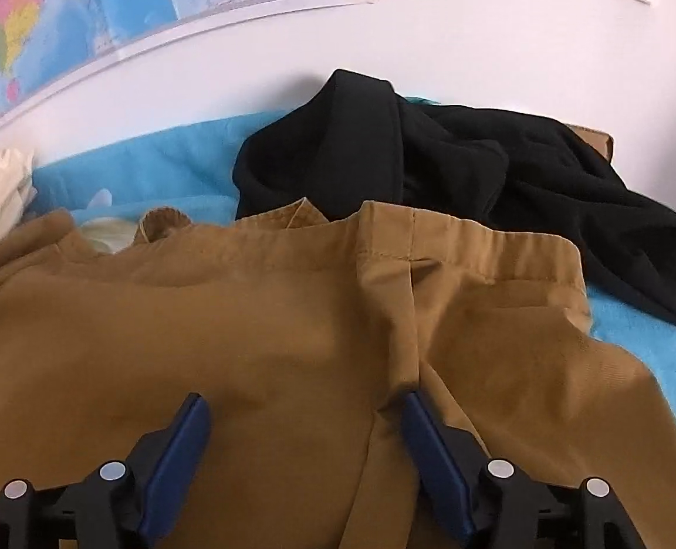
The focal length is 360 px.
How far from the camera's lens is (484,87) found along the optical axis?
27.6 cm

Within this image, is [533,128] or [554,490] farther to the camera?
[533,128]

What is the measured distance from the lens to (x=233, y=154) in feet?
1.147

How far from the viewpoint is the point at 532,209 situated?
22.7cm

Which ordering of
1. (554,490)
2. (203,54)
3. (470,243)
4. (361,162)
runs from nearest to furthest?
(554,490), (470,243), (361,162), (203,54)

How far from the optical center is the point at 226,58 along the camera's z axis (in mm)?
292

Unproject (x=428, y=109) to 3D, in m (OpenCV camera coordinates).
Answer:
(0.082, -0.147, 0.293)

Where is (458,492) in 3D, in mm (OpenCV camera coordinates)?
(28, 46, 66)

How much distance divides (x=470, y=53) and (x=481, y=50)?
1.1 cm

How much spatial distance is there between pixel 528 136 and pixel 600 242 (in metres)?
0.120

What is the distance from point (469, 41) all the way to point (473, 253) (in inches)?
8.00

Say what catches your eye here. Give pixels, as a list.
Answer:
- trousers [246,341]

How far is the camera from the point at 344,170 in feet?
0.727

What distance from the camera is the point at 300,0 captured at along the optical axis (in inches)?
9.58

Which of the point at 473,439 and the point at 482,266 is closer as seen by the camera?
the point at 473,439

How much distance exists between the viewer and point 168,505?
0.210ft

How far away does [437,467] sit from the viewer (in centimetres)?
7.9

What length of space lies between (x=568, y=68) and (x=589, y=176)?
0.102m
